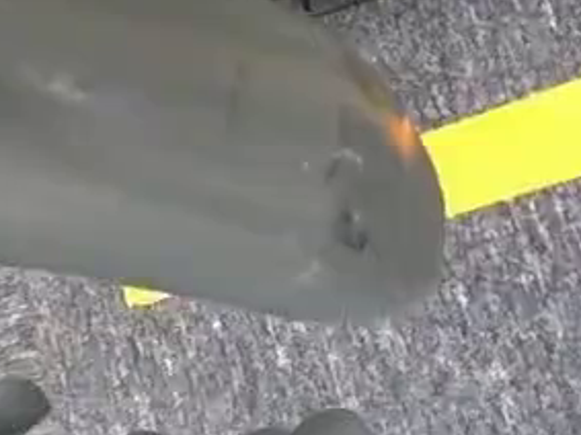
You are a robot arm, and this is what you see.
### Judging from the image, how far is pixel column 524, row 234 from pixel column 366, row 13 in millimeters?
Somewhere around 182 mm.

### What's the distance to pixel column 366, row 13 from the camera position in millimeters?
Depth: 626 mm.

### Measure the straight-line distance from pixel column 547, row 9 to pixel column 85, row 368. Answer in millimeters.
Roughly 419 mm in a straight line.

